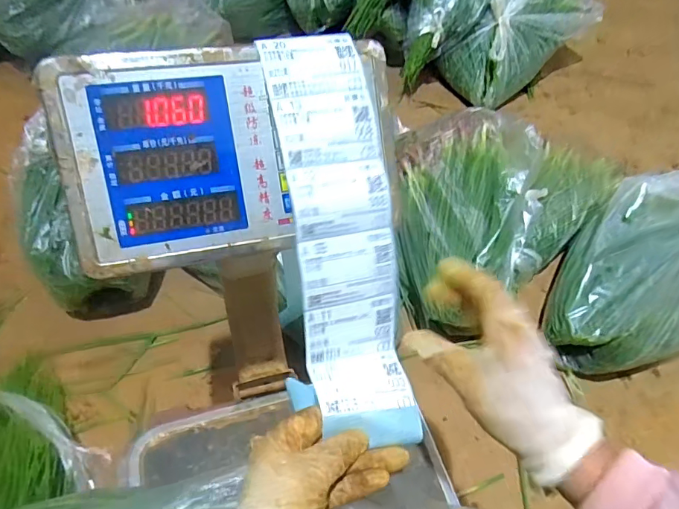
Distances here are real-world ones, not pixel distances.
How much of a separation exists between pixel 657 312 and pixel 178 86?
74.6 centimetres

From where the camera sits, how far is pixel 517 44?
3.946 feet

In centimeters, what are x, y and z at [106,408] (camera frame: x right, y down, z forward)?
(-34.8, 22.9, 70.0)

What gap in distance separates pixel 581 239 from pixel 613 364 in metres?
0.234

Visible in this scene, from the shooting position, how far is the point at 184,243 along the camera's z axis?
34.2 cm

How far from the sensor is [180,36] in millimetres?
841

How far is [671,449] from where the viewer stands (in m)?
0.765

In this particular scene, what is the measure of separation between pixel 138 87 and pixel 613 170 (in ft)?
3.265

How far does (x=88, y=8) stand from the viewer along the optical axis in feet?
3.652

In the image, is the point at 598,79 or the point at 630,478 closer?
the point at 630,478

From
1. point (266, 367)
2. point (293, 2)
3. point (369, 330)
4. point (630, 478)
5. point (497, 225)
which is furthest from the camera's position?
point (293, 2)

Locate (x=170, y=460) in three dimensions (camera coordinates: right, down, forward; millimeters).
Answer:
(-163, 200, 455)

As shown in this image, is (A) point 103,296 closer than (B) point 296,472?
No

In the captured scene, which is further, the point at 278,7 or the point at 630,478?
the point at 278,7

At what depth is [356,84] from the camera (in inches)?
13.34

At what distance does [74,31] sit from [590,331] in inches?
49.90

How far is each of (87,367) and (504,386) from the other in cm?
64.8

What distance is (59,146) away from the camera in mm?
309

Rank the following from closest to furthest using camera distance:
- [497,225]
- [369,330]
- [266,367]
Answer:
[369,330]
[266,367]
[497,225]

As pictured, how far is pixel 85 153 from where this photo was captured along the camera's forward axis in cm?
31.4

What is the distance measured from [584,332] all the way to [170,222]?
676mm

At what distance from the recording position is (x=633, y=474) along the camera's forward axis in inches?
10.25

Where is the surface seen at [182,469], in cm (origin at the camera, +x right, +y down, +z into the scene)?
(-15.1, 20.8, 45.3)
